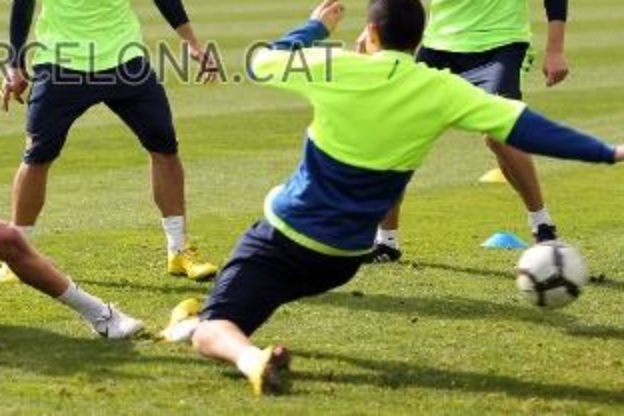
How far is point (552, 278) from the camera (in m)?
13.081
